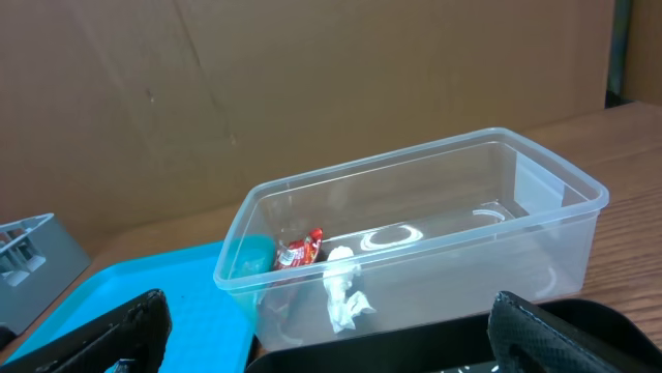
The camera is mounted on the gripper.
[request] Operator question: how far should I jog the arm left/right and up/down to center on the white tissue at column 345, row 309? Reply in plain English.
[reply] 1.5 cm right and 14.5 cm down, roughly.
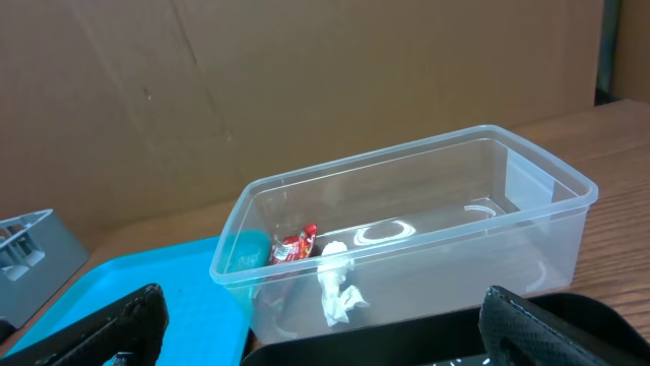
[request] Operator question: how far should I jog the arm left/right and up/down to center on the white tissue at column 339, row 303? Reply in plain English.
[reply] 1.5 cm right and 14.6 cm down, roughly.
